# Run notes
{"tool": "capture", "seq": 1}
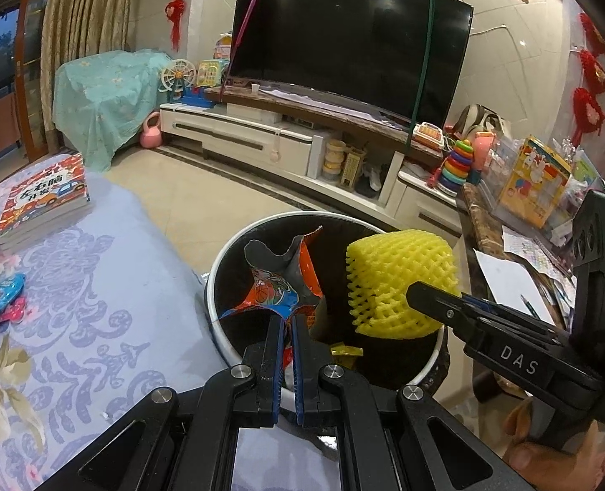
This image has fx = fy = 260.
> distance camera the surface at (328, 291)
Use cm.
approx. 33 centimeters
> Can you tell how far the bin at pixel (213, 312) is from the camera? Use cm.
approx. 16 centimeters
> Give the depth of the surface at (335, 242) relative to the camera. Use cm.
approx. 29 centimeters
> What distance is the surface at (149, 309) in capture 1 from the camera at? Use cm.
approx. 17 centimeters
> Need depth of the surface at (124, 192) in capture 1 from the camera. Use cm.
approx. 29 centimeters
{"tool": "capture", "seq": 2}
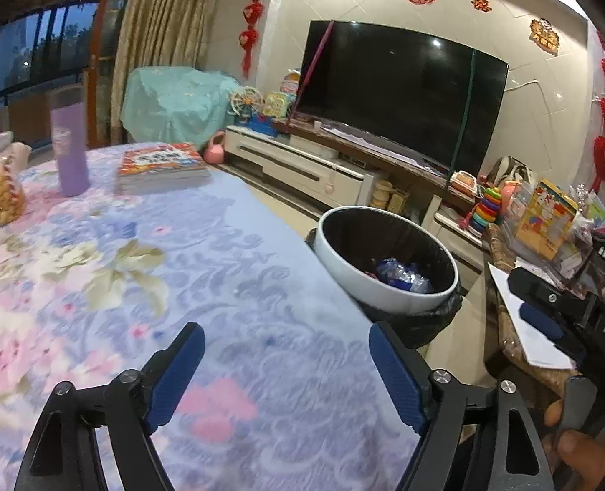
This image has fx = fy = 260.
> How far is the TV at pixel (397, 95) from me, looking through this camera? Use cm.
approx. 115 centimeters
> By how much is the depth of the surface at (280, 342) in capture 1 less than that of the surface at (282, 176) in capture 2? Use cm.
149 centimeters
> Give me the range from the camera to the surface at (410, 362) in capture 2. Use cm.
approx. 8 centimeters
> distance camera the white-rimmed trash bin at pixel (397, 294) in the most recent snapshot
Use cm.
approx. 24 centimeters
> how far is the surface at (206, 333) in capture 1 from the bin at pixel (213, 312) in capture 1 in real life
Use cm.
approx. 2 centimeters
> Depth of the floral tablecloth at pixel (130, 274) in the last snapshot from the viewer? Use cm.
approx. 21 centimeters
